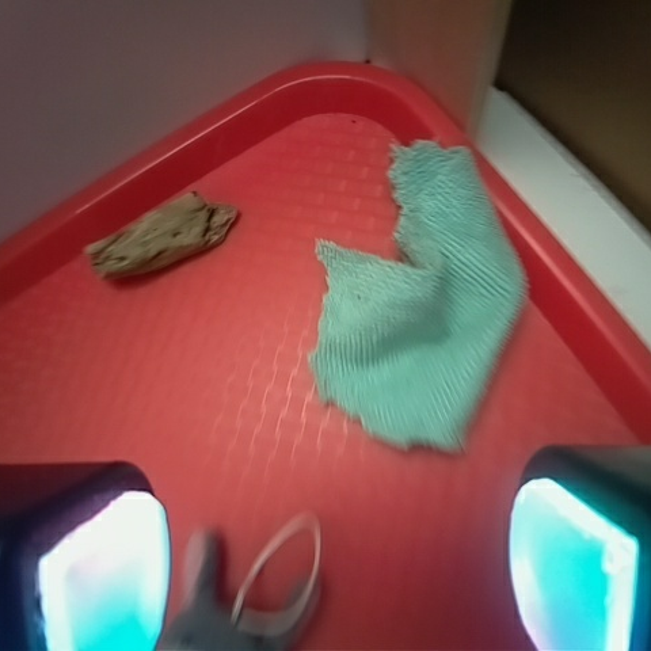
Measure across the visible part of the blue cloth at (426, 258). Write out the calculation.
Physical size: about 11.1 cm
Endpoints: (358, 418), (471, 154)
Apparent size = sqrt((471 - 358)^2 + (418 - 154)^2) = 287 px
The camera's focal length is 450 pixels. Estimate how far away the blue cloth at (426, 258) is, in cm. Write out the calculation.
Distance from the camera = focal length * physical size / apparent size = 450 * 11.1 / 287 = 17.4 cm
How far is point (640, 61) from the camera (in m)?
0.145
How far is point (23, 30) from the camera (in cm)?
15.3
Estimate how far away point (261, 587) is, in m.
0.160
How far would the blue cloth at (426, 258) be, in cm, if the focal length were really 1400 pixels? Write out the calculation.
Distance from the camera = focal length * physical size / apparent size = 1400 * 11.1 / 287 = 54.1 cm
